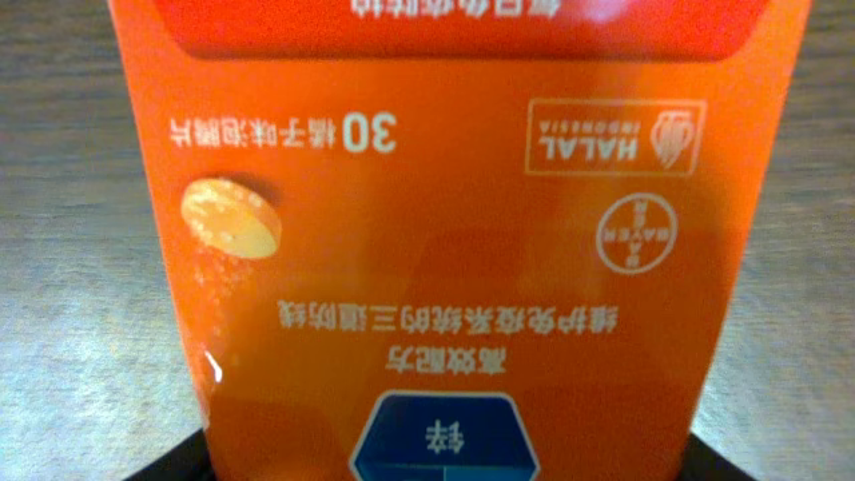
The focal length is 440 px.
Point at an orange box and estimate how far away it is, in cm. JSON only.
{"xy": [466, 241], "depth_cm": 4.5}
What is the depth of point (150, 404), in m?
0.118
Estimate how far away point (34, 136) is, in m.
0.094
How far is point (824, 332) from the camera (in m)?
0.103
